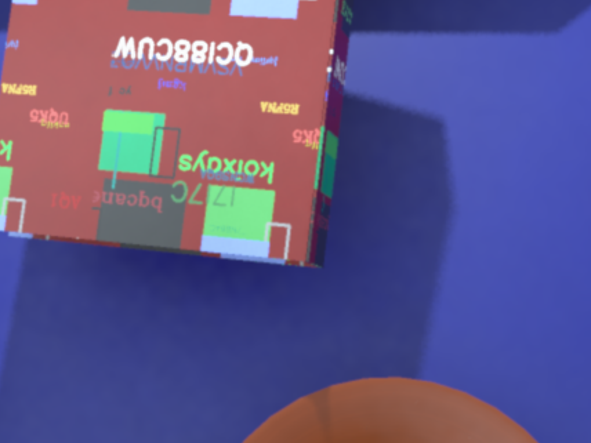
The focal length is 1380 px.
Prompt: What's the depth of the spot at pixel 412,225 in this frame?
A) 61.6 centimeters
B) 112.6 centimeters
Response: A) 61.6 centimeters

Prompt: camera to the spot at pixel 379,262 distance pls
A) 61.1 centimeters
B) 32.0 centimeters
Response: A) 61.1 centimeters

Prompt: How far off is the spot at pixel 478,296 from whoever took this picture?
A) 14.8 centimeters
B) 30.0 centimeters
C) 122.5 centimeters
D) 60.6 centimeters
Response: D) 60.6 centimeters

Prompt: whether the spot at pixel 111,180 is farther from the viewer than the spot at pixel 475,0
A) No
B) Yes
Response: A) No

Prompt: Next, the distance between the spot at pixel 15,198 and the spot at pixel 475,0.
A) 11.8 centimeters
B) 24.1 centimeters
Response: B) 24.1 centimeters

